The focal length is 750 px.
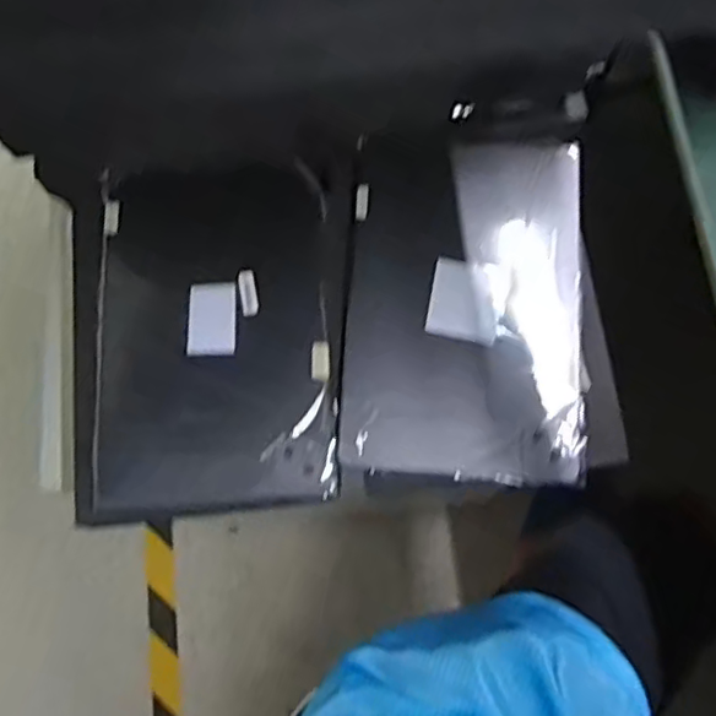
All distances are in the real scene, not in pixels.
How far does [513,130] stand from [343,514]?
698mm

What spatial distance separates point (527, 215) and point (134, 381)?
31.7 cm

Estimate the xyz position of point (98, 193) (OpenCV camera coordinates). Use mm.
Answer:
(-200, -127, 578)

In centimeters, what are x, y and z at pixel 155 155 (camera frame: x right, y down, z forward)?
(-15.5, -15.5, 57.2)

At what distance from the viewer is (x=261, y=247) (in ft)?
1.869

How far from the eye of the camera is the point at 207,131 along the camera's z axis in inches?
22.54

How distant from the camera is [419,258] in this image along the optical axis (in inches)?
21.79

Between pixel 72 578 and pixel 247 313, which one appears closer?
pixel 247 313

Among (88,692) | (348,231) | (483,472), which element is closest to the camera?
(483,472)

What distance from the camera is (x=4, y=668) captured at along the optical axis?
107.8 centimetres

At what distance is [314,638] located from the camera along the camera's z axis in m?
1.088

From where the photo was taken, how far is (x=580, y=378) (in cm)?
53.3

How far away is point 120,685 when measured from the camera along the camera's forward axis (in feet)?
3.510

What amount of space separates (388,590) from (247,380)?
63.6 cm

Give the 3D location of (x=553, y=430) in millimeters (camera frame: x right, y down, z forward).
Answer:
(135, 50, 518)

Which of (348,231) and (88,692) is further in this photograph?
(88,692)

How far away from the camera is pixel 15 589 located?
1.116 m

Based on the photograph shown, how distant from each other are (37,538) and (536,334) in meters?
0.900

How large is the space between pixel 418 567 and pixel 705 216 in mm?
708

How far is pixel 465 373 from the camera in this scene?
1.733ft

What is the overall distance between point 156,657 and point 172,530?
7.08 inches

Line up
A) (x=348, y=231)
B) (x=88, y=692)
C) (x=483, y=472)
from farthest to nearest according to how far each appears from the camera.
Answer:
(x=88, y=692)
(x=348, y=231)
(x=483, y=472)
